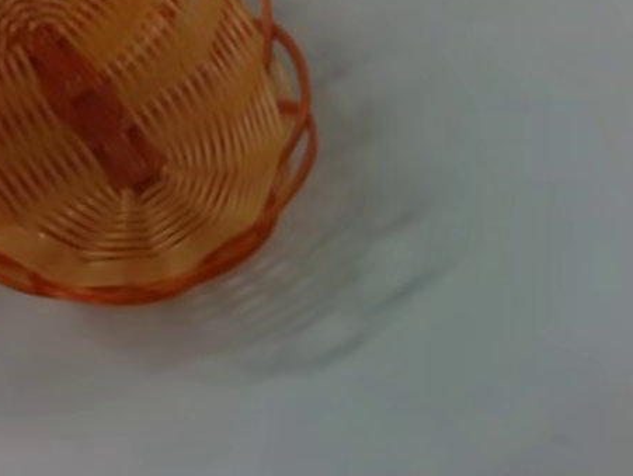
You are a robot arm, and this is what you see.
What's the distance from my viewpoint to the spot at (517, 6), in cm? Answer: It's about 30.8 cm away.
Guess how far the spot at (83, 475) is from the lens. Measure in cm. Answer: It's 23.7 cm away.
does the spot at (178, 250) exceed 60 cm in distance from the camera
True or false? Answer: False.
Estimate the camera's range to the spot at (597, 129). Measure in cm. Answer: Roughly 28.4 cm from the viewpoint.
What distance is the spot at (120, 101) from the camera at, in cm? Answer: That's 28.0 cm.
